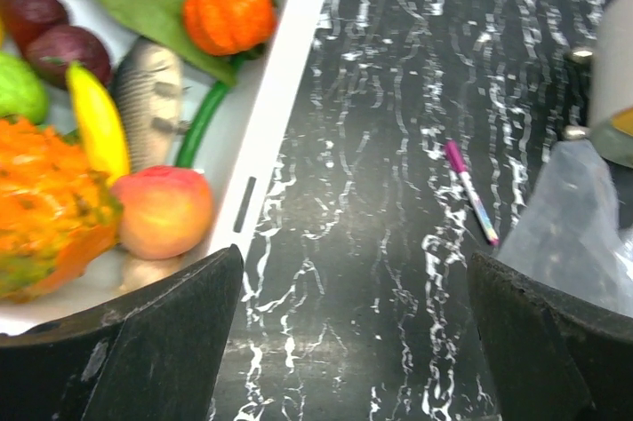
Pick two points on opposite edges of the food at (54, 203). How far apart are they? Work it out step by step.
Physical size ≈ 9.6 cm
Endpoints: (54, 130), (54, 290)
Size in pixels = 290 − 130 = 160 px
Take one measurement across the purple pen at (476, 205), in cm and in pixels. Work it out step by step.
Physical size ≈ 14.1 cm
Endpoints: (448, 142), (494, 245)
Size in pixels = √((494 − 448)² + (245 − 142)²) = 113 px
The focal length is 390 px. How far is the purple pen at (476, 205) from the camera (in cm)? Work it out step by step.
Distance from the camera = focal length × physical size ÷ size in pixels = 390 × 14.1 ÷ 113 = 48.7 cm
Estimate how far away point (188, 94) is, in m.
0.366
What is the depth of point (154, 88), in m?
0.325
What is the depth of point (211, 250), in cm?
23.6
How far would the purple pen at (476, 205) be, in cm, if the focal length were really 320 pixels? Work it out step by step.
Distance from the camera = focal length × physical size ÷ size in pixels = 320 × 14.1 ÷ 113 = 39.9 cm
